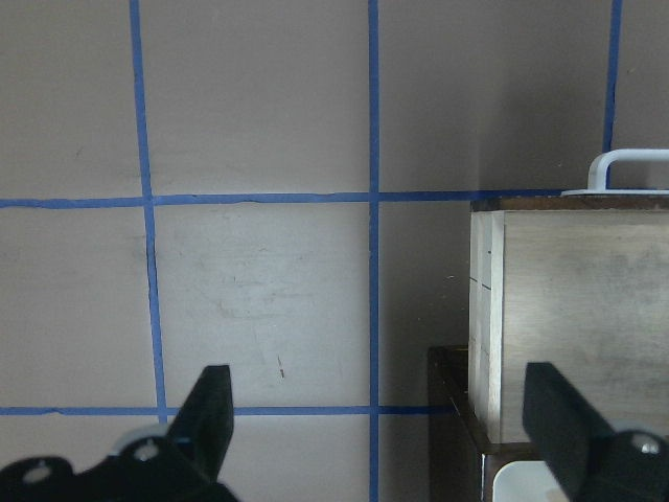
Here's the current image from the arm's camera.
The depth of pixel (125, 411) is 548 mm.
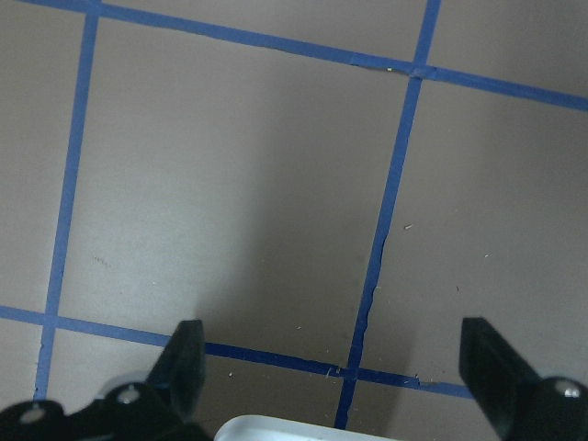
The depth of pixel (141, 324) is 334 mm.
